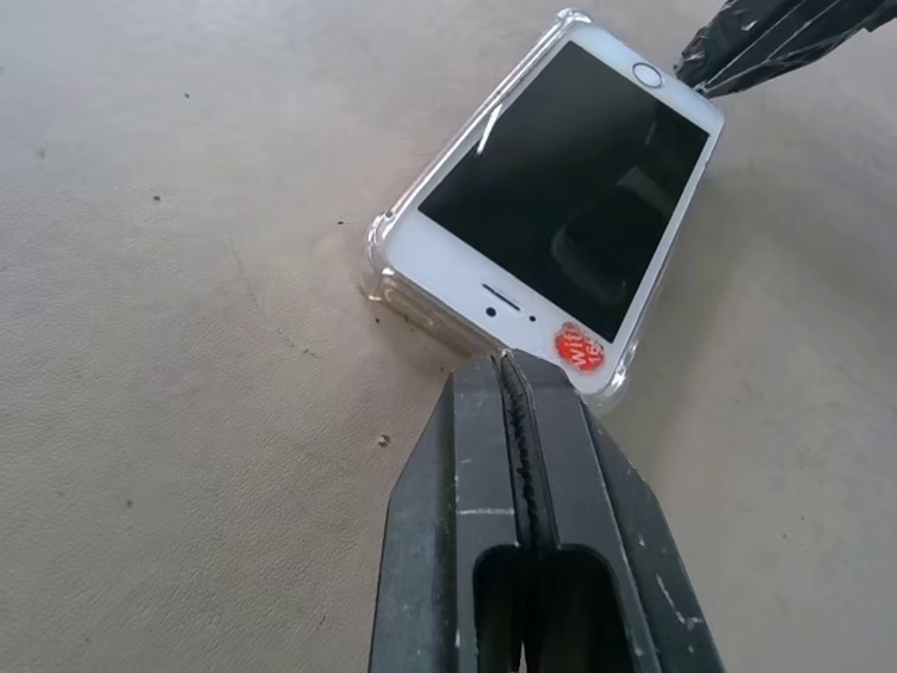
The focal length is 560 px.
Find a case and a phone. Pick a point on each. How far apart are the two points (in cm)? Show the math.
Case: at (384, 286), depth: about 10.9 cm
Phone: at (537, 230), depth: about 12.4 cm
Offset across the image: about 3.5 cm
Depth offset = 12.4 - 10.9 = 1.5 cm
Total distance = sqrt(offset across the image^2 + depth offset^2) = sqrt(3.5^2 + 1.5^2) = 3.8 cm
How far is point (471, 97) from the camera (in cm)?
15.0
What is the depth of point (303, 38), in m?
0.139
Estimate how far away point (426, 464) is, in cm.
6.9
